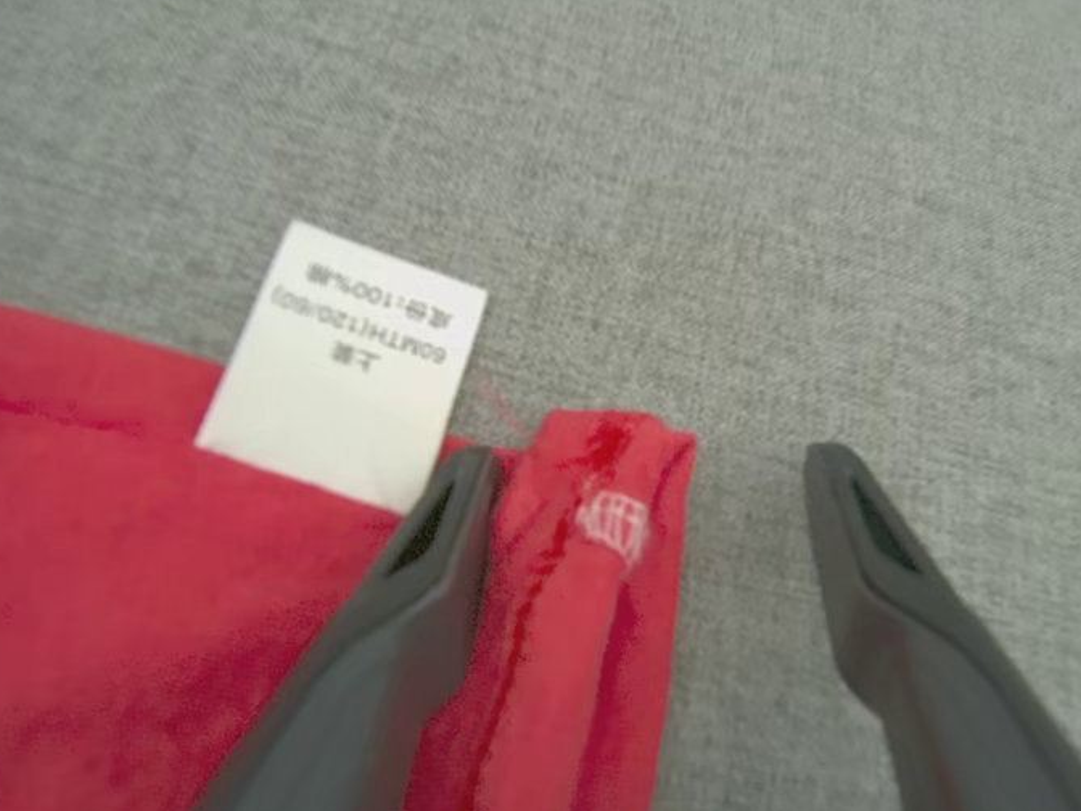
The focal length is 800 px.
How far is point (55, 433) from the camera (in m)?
0.082
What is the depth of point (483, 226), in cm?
10.9
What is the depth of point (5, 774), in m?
0.071
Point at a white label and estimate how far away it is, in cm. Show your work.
Position in the image: (357, 337)
Edges: (243, 331), (449, 408)
Size in the image = sqrt((449 - 243)^2 + (408 - 331)^2) = 220 px
Real size ≈ 2.6 cm
Distance = focal length * real size / size in the image = 800 * 2.6 / 220 = 9.5 cm
